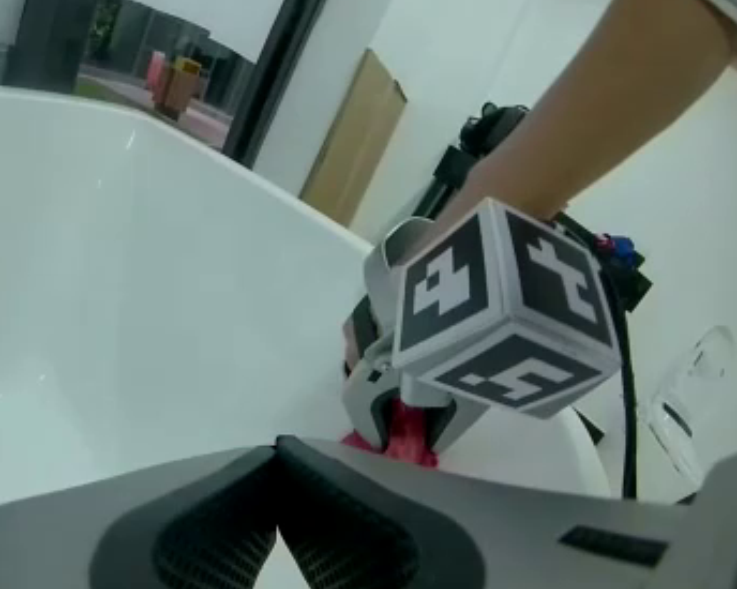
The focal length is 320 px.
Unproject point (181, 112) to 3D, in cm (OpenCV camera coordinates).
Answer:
(-59.1, -62.6, 86.5)

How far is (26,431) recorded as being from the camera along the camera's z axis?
0.27 meters

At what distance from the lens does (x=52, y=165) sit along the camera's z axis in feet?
0.84

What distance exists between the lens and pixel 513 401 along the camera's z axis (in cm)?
14.1

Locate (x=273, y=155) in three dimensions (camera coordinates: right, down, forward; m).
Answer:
(-0.349, -0.549, 1.158)

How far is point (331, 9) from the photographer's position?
0.96 metres

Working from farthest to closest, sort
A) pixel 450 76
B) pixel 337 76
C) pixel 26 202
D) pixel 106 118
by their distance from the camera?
pixel 450 76
pixel 337 76
pixel 106 118
pixel 26 202

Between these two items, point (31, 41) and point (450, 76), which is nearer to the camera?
point (31, 41)

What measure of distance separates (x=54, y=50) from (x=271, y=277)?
815mm

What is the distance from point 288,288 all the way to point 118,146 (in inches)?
12.66

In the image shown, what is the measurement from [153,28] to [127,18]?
9.4 centimetres

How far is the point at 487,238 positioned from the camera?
0.398 ft

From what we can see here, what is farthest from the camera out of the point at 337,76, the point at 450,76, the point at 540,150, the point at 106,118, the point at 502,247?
the point at 450,76

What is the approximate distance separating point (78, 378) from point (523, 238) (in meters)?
0.54

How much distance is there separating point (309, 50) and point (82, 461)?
4.510 ft

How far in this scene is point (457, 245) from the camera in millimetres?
133

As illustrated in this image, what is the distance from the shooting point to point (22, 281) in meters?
0.27

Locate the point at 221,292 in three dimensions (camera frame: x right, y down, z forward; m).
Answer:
(-0.159, -0.002, 0.327)

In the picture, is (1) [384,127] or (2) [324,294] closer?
(2) [324,294]

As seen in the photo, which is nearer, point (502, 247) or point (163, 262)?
point (502, 247)

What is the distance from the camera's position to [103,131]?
0.30m

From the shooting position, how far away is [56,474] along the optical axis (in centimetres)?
26.6

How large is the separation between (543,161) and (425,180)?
152.8 centimetres
